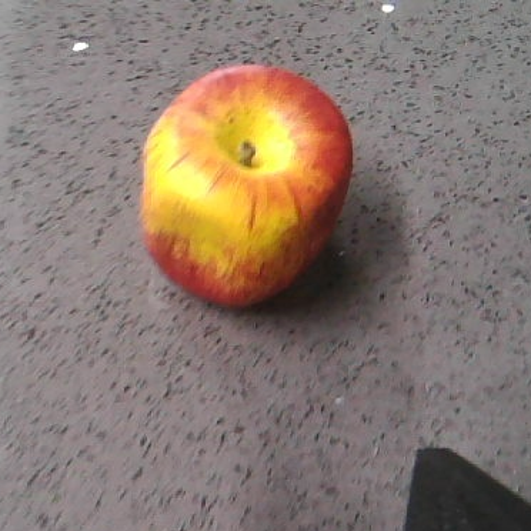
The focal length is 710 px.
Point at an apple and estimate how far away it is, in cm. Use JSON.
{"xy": [247, 183], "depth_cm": 19.6}
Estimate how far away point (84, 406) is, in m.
0.254
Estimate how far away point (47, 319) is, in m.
0.265
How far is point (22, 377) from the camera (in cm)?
25.8
